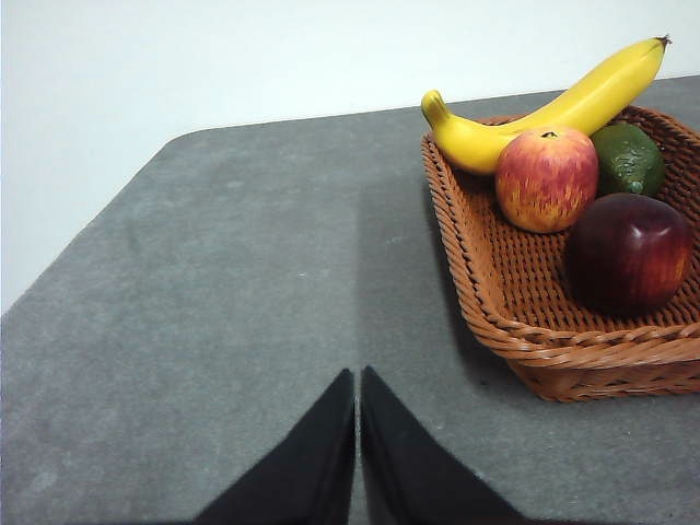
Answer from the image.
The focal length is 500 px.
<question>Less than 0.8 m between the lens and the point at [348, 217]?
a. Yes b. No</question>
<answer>a</answer>
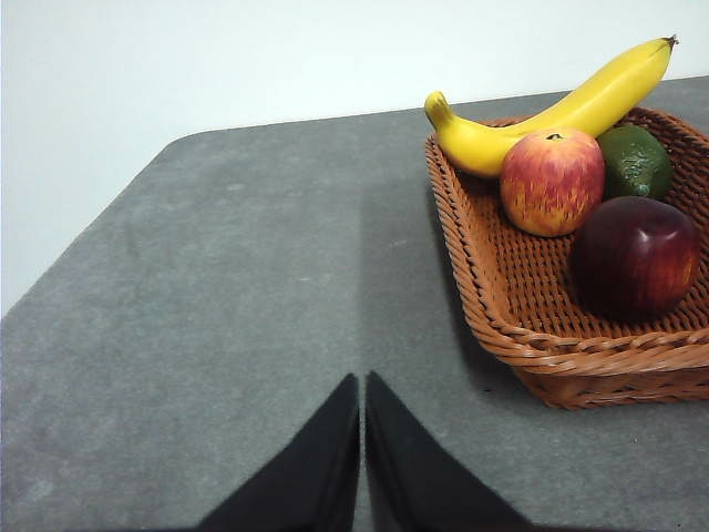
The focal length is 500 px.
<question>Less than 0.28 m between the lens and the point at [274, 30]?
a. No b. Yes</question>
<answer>a</answer>
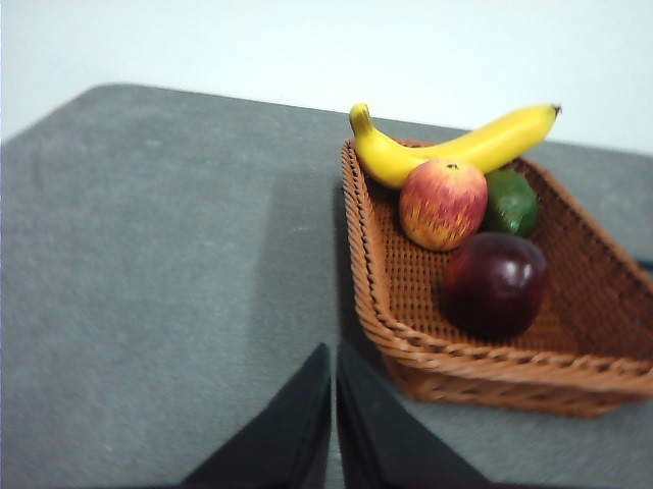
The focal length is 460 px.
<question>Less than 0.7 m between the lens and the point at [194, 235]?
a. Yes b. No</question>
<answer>a</answer>
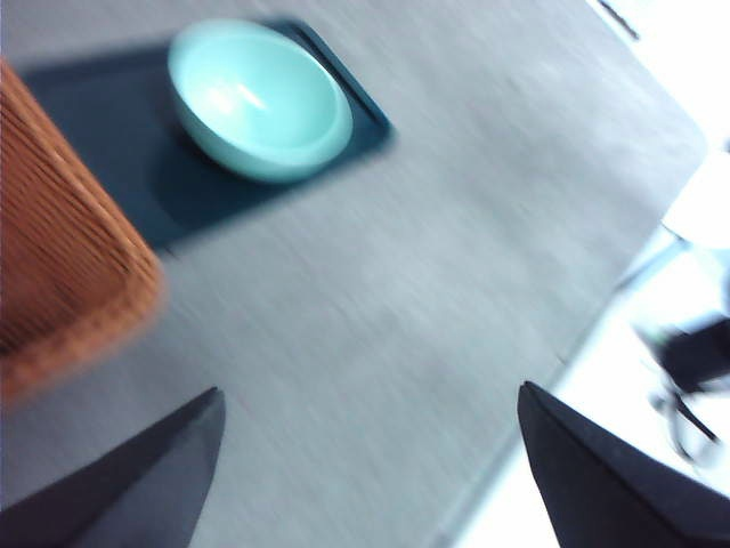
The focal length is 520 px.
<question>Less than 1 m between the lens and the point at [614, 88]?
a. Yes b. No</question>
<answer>a</answer>
